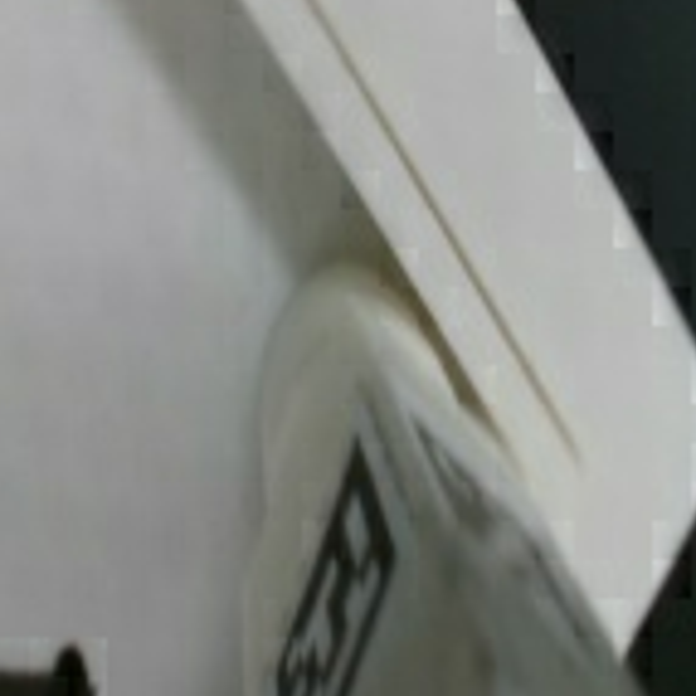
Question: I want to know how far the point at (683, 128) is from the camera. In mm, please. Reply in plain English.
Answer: The point at (683, 128) is at a depth of 156mm.

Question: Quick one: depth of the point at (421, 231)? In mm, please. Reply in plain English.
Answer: The distance between the lens and the point at (421, 231) is 121mm.

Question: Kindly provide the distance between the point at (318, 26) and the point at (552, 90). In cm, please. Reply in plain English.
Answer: Measured point to point, the point at (318, 26) and the point at (552, 90) are 3.8cm apart.

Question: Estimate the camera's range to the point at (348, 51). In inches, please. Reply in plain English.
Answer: The camera sees the point at (348, 51) at a depth of 4.5in.

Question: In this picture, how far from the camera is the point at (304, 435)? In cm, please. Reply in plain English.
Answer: From the viewpoint of this photo, the point at (304, 435) is 11.4cm away.

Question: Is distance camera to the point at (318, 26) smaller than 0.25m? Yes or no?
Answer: Yes

